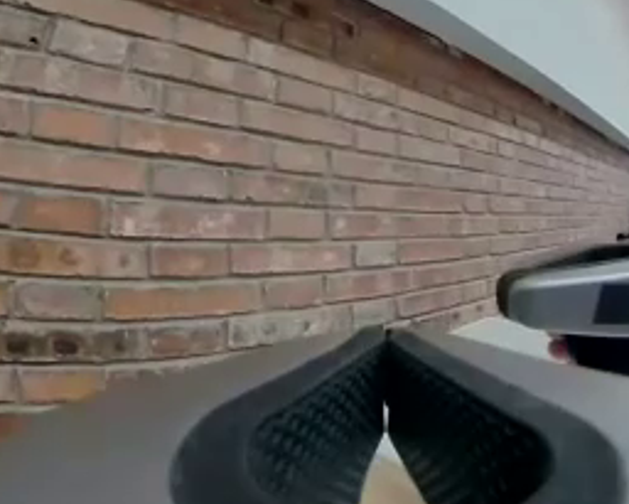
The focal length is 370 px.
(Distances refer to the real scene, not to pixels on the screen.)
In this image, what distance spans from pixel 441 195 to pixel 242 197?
20.27 inches

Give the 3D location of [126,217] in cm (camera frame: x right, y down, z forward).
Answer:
(-27.2, -4.0, 52.8)

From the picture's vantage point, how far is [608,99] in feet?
4.308

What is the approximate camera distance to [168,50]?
51.9 centimetres

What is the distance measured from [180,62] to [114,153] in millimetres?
176

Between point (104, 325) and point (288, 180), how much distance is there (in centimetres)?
37.1

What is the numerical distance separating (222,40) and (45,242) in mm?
411

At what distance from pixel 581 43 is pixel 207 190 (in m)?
1.583

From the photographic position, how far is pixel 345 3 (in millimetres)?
676

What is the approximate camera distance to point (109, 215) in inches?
20.28

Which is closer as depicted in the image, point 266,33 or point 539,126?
point 266,33

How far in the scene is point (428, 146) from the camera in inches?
33.48

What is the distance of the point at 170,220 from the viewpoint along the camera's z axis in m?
0.562

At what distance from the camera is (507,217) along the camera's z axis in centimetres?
107.5

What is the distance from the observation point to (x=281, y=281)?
2.203 ft

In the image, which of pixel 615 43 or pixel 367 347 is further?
pixel 615 43

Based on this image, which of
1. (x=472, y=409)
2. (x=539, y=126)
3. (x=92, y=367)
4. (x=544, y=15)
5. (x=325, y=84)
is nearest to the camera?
(x=472, y=409)

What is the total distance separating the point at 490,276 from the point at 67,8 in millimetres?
1155

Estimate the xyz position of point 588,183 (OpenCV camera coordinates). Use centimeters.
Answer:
(135.9, -28.0, 152.4)

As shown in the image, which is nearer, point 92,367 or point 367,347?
point 367,347

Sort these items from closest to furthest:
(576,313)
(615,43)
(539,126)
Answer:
(576,313) → (539,126) → (615,43)

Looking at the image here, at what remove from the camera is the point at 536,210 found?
3.922 feet

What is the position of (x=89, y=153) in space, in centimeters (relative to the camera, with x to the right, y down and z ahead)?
(-32.2, -12.2, 48.9)
